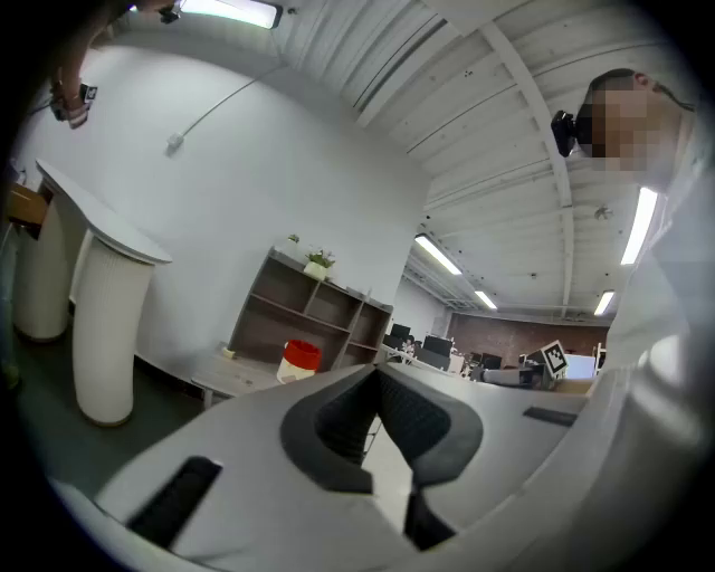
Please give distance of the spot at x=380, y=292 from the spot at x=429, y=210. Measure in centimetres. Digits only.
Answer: 163.5
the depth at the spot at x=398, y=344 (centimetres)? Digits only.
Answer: 359.3
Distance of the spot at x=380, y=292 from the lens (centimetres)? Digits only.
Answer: 127.9
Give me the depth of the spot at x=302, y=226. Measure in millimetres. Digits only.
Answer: 967
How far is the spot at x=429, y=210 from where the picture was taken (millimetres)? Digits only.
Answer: 2192
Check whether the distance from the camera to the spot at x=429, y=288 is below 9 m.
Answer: yes
